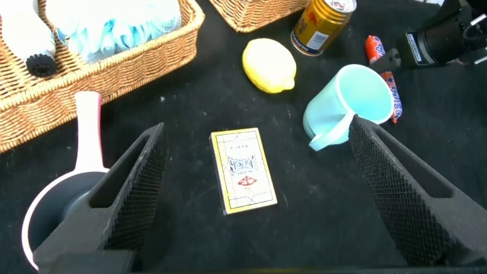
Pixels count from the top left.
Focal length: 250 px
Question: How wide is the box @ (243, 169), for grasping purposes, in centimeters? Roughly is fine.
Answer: 6

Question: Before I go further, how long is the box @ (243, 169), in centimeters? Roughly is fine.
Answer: 10

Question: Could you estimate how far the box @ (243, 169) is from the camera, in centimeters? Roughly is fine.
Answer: 29

